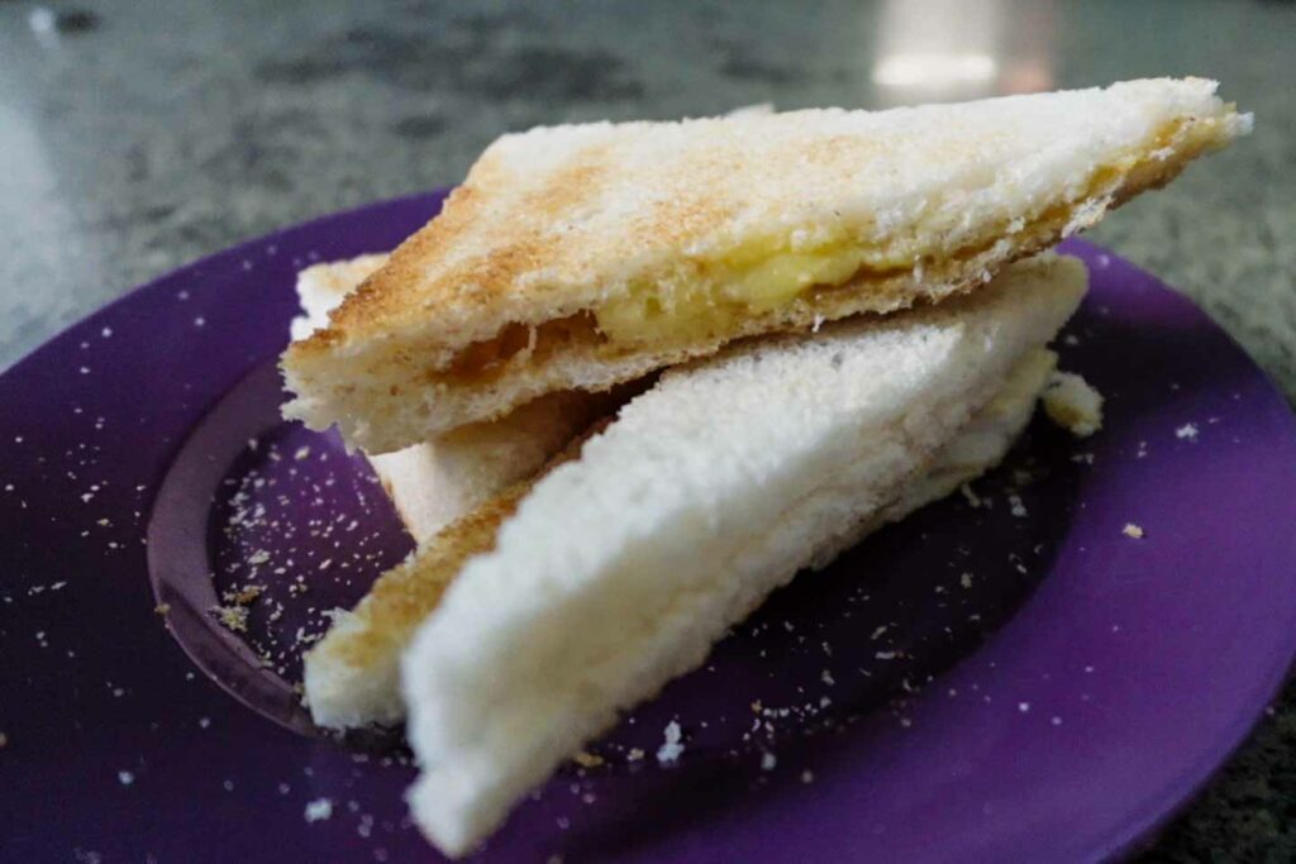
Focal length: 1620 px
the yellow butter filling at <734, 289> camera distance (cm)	20
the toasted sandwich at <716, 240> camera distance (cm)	20
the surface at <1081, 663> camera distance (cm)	18
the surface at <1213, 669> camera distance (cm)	17
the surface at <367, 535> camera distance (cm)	21
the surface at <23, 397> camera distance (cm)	22
